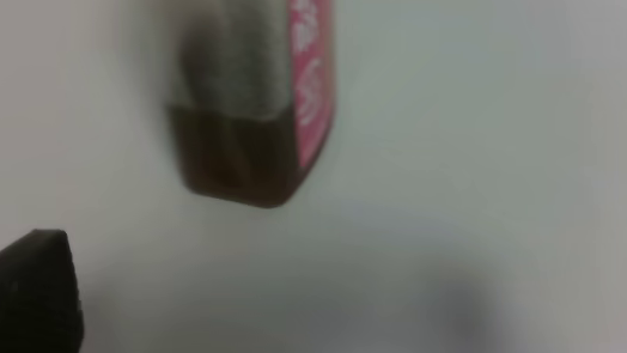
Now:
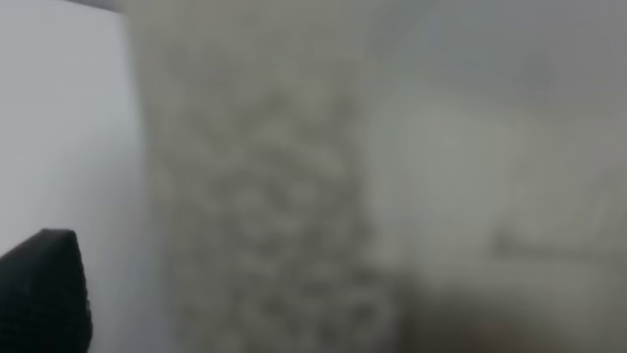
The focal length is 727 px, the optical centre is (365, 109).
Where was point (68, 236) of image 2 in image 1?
on the gripper
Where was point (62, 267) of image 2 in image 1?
on the gripper
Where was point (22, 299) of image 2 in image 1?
on the gripper
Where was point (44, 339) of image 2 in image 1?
on the gripper
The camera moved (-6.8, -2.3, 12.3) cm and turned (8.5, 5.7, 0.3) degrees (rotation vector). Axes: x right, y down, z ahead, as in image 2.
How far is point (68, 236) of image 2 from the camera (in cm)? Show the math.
Match in image 1: it moves with the camera, so can't triangulate
Estimated depth: about 11.3 cm
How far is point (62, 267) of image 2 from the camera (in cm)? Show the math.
Match in image 1: it moves with the camera, so can't triangulate
Estimated depth: about 10.9 cm
